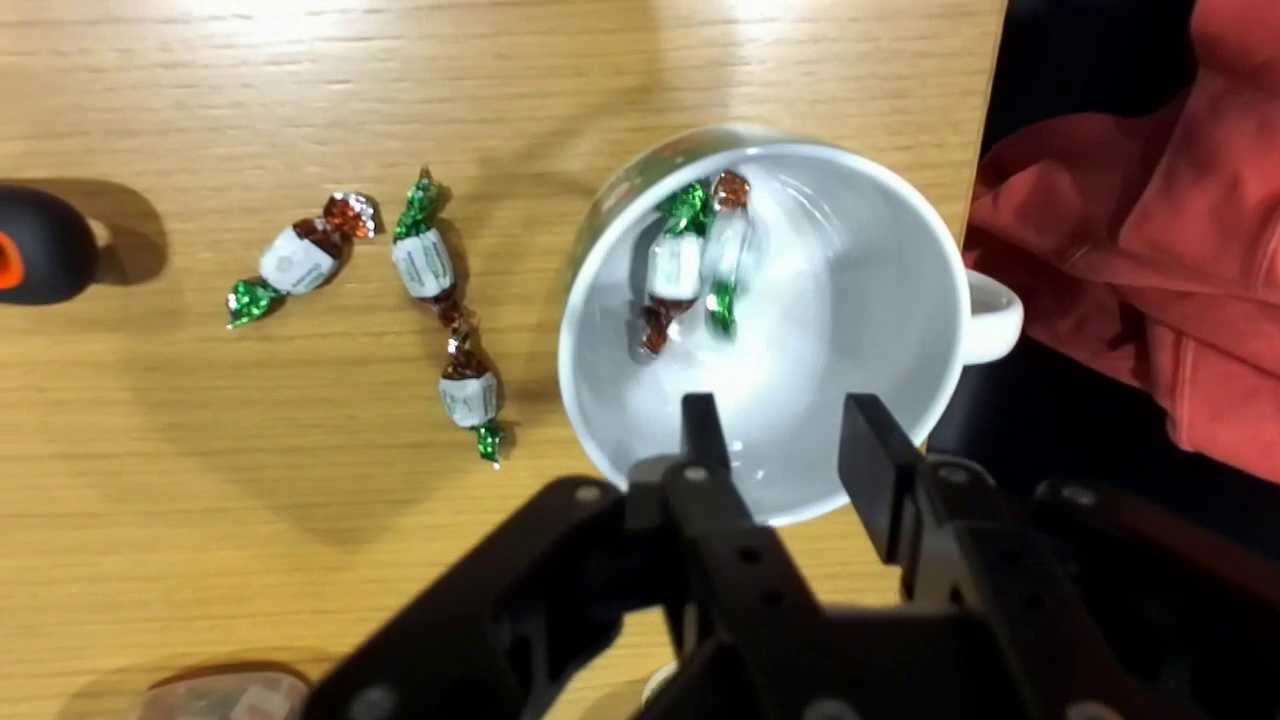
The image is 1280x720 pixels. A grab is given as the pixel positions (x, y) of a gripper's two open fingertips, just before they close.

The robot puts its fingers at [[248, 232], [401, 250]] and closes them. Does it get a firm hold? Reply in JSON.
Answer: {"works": false, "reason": "blocked"}

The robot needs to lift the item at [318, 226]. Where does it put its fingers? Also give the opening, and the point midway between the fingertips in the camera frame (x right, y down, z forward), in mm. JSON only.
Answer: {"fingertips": [[273, 192], [369, 278]], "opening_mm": 42, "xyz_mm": [-115, -45, 263]}

